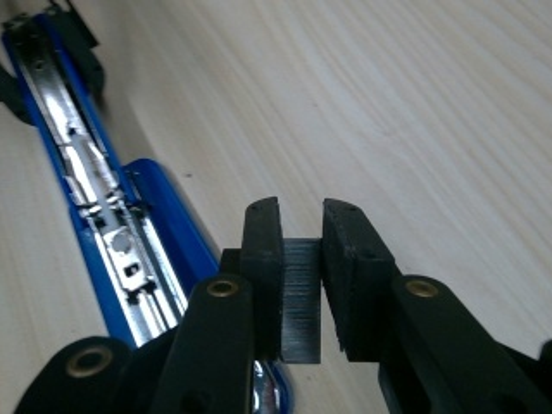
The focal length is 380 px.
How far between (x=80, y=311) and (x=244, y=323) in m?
0.139

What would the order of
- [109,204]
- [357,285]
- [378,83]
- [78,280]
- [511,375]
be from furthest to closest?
[378,83] → [78,280] → [109,204] → [357,285] → [511,375]

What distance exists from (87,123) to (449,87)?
0.174 m

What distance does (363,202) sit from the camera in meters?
0.175

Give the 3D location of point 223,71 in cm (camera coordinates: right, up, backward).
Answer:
(-2.9, 7.3, -20.2)

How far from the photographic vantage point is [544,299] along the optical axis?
6.22 inches

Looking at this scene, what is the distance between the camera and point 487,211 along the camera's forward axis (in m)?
0.170

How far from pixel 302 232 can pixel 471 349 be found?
11.8cm

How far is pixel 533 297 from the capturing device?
15.9 centimetres

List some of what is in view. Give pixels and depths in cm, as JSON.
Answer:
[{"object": "stapler", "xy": [111, 233], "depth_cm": 14.9}]

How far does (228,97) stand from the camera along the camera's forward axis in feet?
0.647

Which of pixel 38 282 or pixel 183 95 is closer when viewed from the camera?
pixel 38 282

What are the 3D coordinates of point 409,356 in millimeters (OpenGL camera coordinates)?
(22, -25, -62)

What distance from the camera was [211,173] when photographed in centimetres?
18.5

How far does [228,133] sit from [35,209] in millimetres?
104

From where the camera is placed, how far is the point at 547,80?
0.188m

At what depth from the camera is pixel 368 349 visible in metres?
0.079

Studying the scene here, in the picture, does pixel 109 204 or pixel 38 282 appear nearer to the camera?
pixel 109 204
